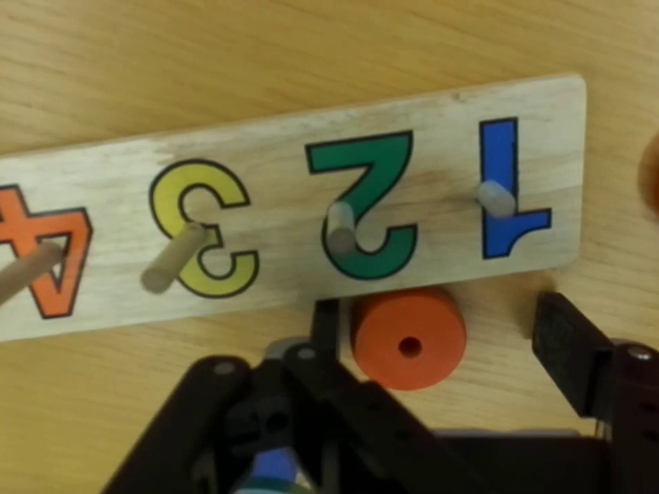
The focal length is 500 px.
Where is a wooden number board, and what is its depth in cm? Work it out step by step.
Position in the image: (281, 206)
Edge pixels: (233, 125), (258, 308)
Size in the image = √((258 - 233)² + (308 - 125)²) = 185 px
Physical size ≈ 5.5 cm
Depth = focal length · physical size / size in the image = 500 · 5.5 / 185 = 14.9 cm
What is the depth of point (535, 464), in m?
0.09
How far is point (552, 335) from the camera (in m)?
0.15
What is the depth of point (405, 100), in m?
0.13
